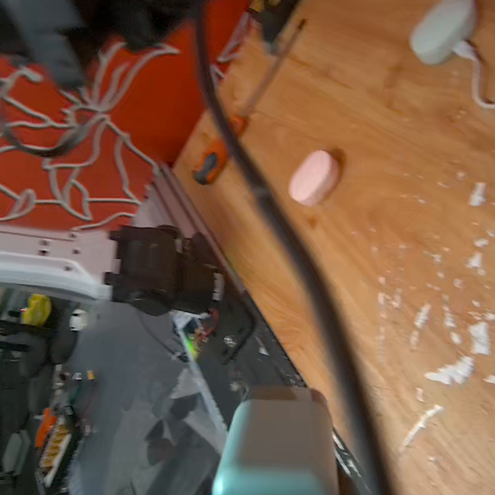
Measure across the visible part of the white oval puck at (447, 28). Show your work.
Physical span ≈ 4.3 cm
Endpoints: (429, 10), (460, 41)
Span in pixels = √((460 - 429)² + (41 - 10)²) = 44 px
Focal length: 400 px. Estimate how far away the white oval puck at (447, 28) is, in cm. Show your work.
Depth = focal length × physical span / span in pixels = 400 × 4.3 / 44 = 39.1 cm
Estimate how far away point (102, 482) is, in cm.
63.0
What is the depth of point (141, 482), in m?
0.561
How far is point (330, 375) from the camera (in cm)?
39.3
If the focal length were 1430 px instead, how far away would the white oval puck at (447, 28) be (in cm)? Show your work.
Depth = focal length × physical span / span in pixels = 1430 × 4.3 / 44 = 139.8 cm
